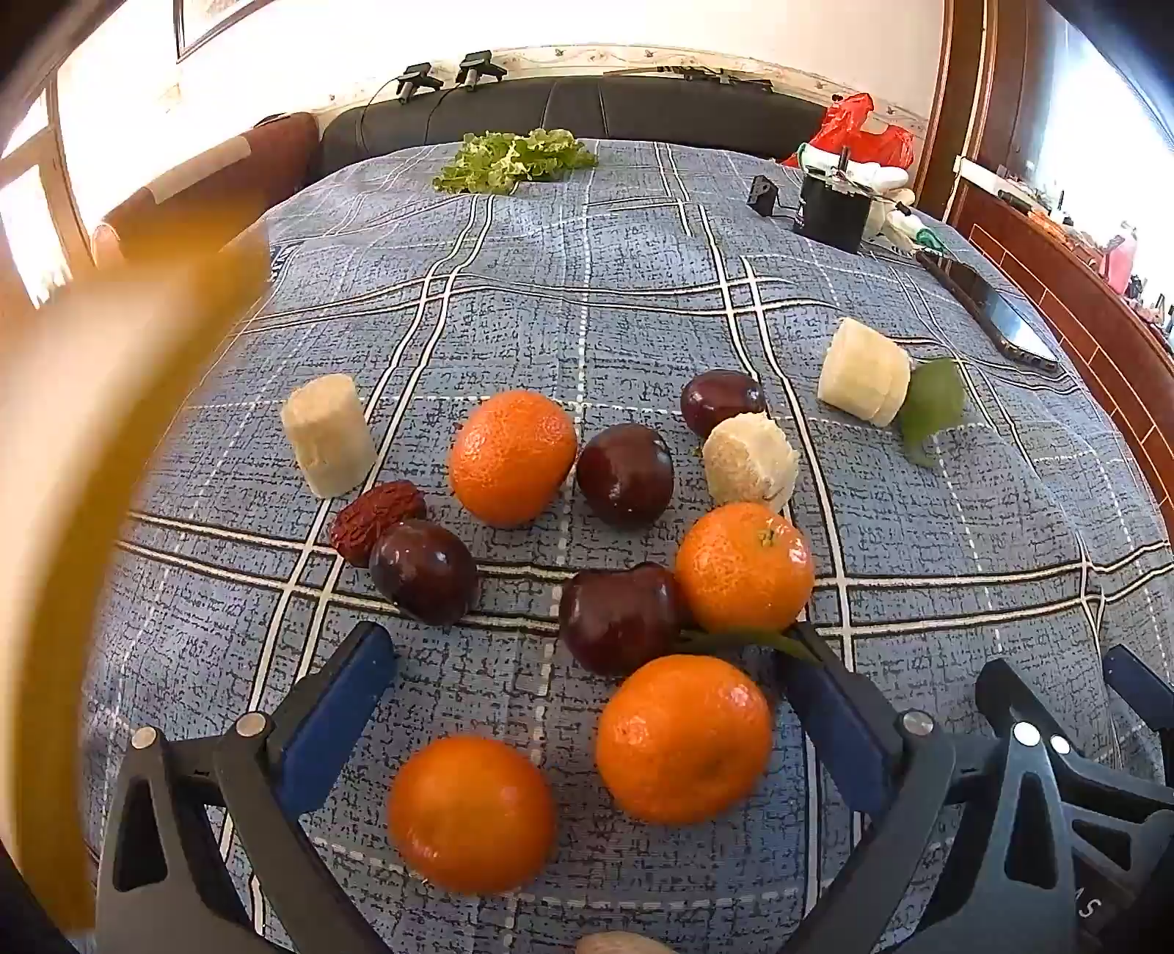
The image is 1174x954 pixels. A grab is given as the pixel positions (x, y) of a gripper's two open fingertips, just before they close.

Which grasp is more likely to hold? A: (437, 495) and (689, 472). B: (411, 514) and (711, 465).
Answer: A

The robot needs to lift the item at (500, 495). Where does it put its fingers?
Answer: [[558, 400], [568, 590]]

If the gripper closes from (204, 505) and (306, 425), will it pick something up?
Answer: No

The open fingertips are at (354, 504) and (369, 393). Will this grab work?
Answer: Yes

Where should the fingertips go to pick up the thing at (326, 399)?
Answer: [[278, 491], [400, 409]]

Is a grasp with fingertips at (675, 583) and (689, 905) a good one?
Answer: Yes

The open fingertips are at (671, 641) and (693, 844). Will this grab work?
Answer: Yes

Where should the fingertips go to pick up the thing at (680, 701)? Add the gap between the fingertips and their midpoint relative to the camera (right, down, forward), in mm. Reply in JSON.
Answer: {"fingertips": [[633, 631], [711, 853]], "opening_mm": 58, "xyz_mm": [19, 55, 88]}

